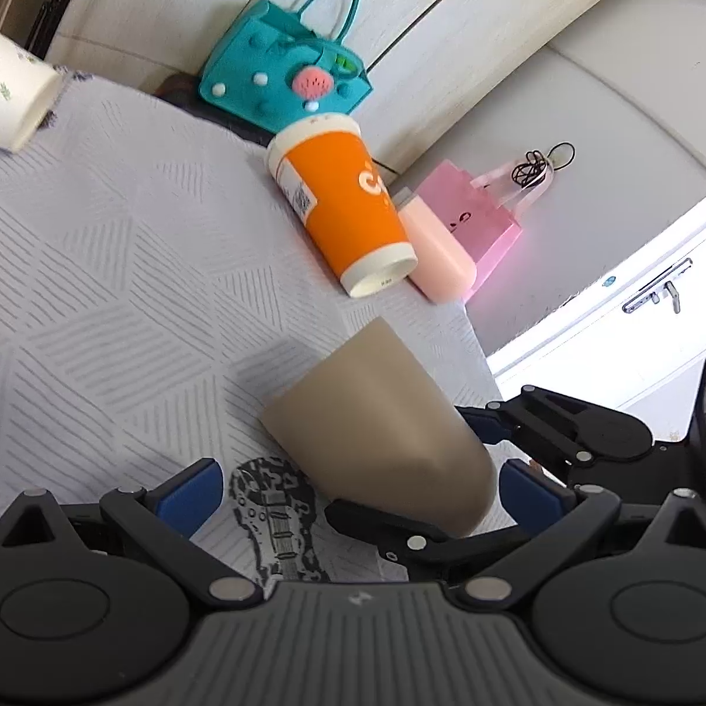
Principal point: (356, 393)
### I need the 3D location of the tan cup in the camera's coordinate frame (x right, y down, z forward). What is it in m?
(0.010, 0.026, 0.171)

